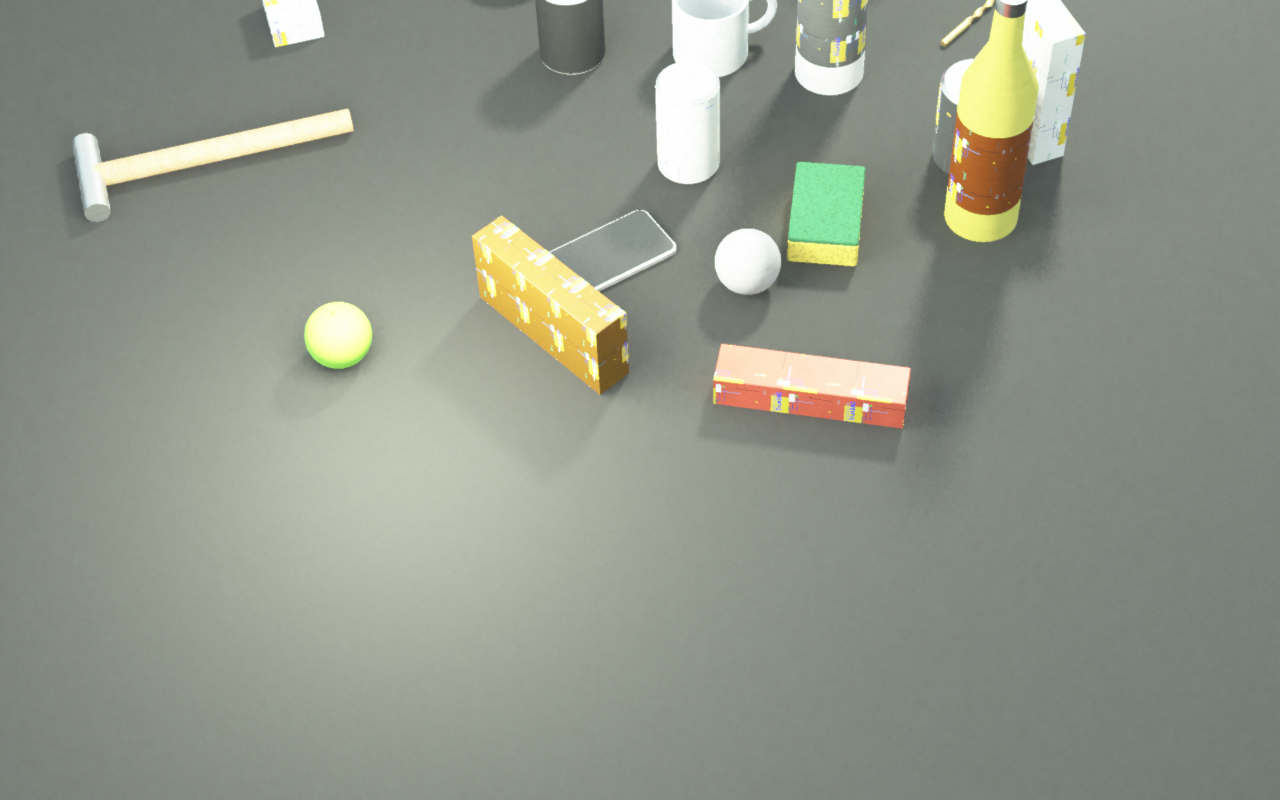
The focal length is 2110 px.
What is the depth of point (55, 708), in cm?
187.2
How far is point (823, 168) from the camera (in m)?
2.209
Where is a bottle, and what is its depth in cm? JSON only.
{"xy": [993, 132], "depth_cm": 206.5}
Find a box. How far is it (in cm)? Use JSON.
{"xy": [552, 304], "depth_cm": 203.7}
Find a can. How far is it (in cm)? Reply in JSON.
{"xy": [688, 122], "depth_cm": 217.4}
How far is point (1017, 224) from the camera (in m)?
2.201
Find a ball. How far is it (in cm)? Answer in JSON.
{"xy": [747, 261], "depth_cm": 210.1}
